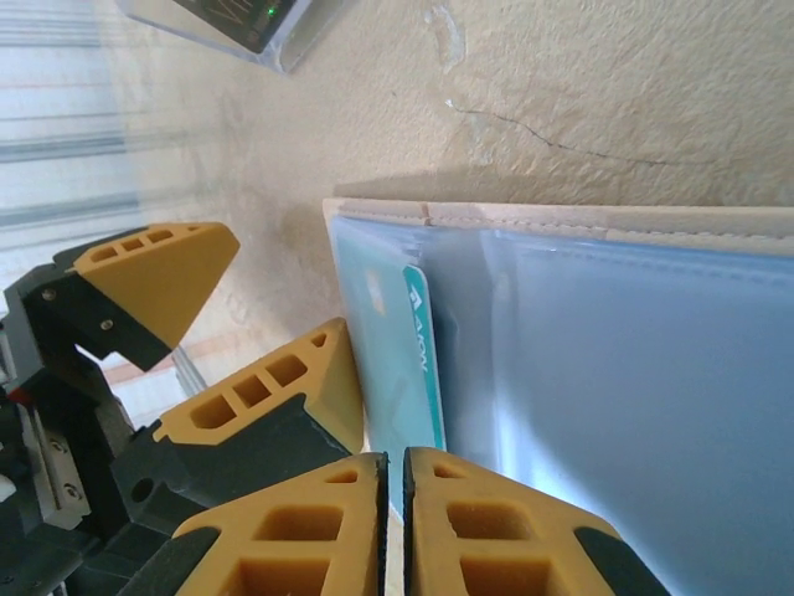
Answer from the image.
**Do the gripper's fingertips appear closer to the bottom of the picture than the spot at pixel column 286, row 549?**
no

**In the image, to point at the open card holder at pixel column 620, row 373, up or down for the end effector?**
up

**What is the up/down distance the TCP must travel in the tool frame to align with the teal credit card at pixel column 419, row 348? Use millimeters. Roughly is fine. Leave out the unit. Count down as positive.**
-10

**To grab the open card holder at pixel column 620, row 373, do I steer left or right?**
right

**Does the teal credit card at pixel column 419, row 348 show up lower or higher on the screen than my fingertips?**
higher

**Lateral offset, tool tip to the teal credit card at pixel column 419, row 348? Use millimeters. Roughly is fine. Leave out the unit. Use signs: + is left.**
-5

